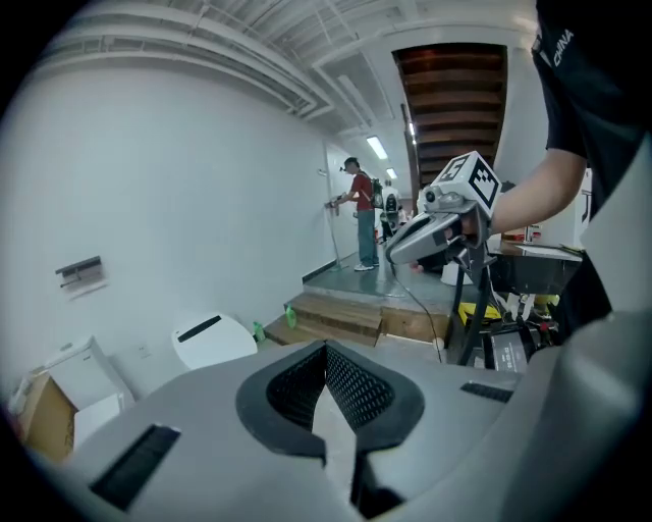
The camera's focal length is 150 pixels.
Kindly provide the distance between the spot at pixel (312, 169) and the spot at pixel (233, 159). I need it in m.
1.18 m

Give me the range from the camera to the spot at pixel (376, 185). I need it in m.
1.94 m

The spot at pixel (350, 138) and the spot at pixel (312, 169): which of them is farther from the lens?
the spot at pixel (350, 138)

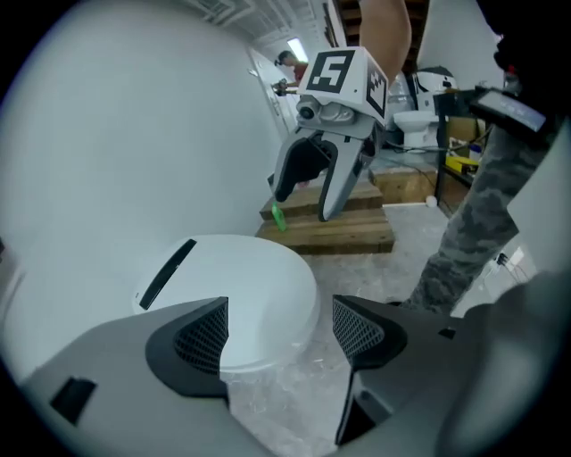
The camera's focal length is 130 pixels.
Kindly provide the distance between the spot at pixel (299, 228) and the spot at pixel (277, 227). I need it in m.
0.22 m

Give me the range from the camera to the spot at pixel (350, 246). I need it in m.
0.80 m

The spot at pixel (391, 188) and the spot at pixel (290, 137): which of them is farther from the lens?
the spot at pixel (391, 188)

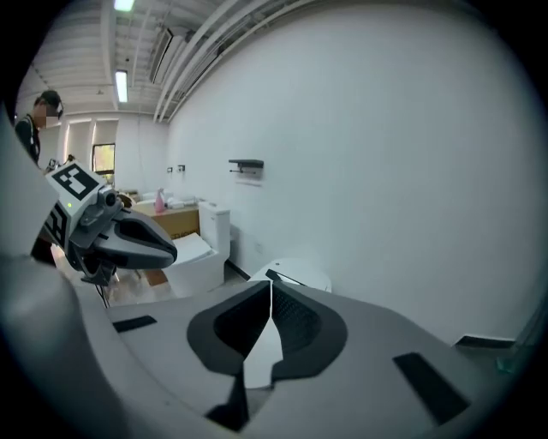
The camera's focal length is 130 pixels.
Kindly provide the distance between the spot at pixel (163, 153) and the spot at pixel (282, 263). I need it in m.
5.01 m

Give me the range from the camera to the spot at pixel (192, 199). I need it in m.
1.38 m

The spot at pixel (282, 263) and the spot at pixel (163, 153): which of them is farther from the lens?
the spot at pixel (163, 153)

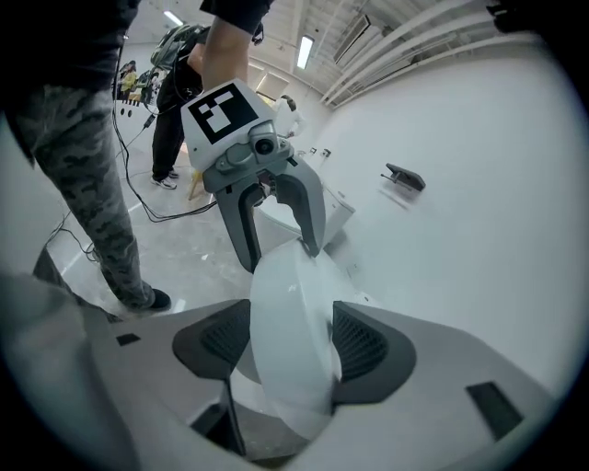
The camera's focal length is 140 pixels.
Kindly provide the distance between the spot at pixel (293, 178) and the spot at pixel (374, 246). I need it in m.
0.82 m

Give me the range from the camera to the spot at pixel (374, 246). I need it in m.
0.78 m

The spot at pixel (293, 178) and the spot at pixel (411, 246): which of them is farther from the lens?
the spot at pixel (411, 246)

